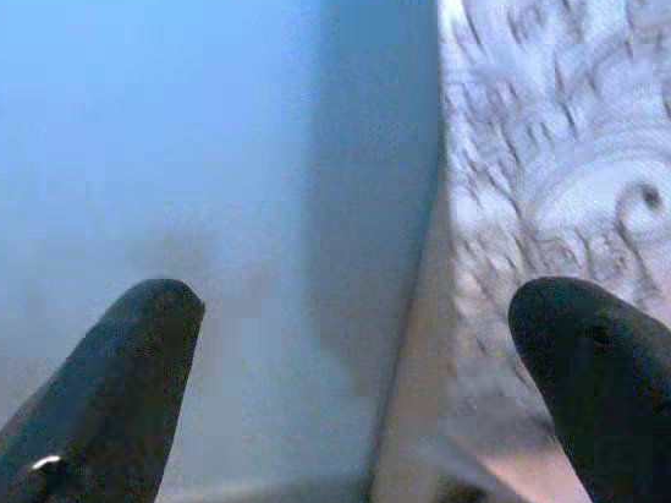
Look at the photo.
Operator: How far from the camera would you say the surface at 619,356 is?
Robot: 7.3cm from the camera.
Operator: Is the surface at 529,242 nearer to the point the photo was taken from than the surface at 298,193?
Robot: Yes.
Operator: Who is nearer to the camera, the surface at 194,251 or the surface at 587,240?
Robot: Pretty sure it's the surface at 587,240.
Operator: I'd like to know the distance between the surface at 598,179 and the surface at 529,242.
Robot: Straight line: 3.5cm.
